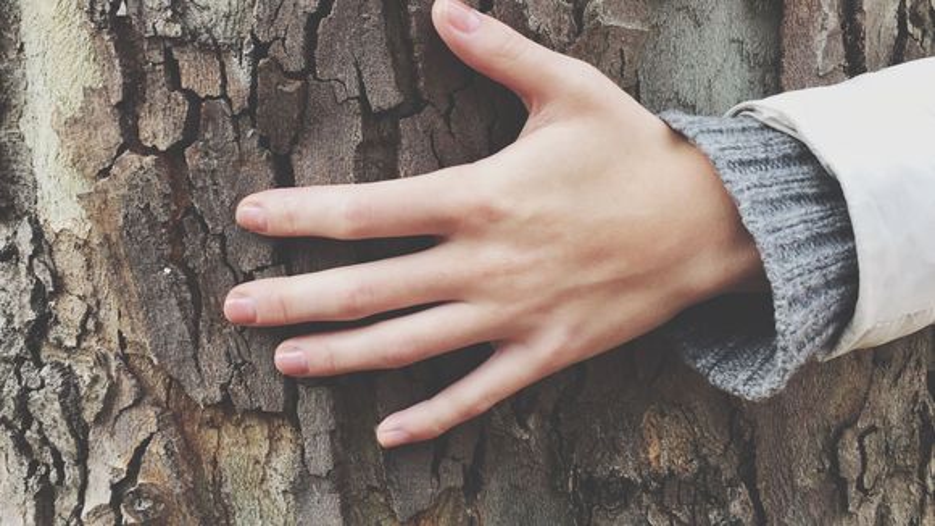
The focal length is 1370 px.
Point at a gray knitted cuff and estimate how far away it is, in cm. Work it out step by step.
Pixel: (785, 254)
Edges: (766, 396), (769, 128)
Size in the image = sqrt((769 - 766)**2 + (396 - 128)**2) = 268 px
Real size ~ 9.3 cm
Depth = focal length * real size / size in the image = 1370 * 9.3 / 268 = 47.5 cm
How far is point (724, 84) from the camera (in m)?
0.530
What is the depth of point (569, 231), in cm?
47.2
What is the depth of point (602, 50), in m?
0.499
